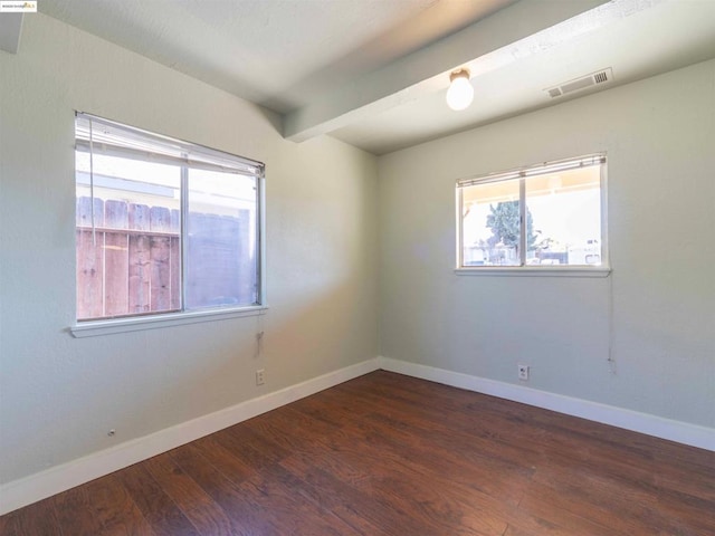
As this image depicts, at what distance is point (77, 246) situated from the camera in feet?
6.14

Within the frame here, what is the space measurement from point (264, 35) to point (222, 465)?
2549 mm

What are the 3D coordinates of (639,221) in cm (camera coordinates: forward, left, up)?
(234, -202, 33)

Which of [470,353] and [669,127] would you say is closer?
[669,127]

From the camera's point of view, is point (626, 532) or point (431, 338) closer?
point (626, 532)

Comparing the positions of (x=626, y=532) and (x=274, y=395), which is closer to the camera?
(x=626, y=532)

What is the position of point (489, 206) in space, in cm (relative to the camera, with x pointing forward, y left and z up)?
(314, -127, 60)

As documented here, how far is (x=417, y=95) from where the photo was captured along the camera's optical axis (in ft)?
7.20

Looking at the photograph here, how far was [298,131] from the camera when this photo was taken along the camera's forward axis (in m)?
2.76

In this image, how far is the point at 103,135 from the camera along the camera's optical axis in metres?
1.95

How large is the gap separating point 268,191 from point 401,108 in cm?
131

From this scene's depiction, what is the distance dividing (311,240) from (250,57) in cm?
153

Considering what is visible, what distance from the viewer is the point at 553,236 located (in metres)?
2.77

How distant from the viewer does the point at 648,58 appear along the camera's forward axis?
6.78 ft

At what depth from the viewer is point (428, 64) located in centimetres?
198

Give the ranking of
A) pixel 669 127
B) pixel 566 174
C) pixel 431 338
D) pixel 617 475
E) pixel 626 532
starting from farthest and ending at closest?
1. pixel 431 338
2. pixel 566 174
3. pixel 669 127
4. pixel 617 475
5. pixel 626 532

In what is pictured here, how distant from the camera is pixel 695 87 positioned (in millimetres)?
2143

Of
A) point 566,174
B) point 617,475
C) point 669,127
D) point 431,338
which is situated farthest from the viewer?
point 431,338

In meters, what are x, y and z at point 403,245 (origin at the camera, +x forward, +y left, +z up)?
(3.69, -0.52, 0.26)

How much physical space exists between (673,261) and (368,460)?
243 centimetres

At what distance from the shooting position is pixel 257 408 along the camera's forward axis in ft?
8.68

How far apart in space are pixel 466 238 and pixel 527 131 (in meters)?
1.07

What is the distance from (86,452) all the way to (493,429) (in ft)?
8.51
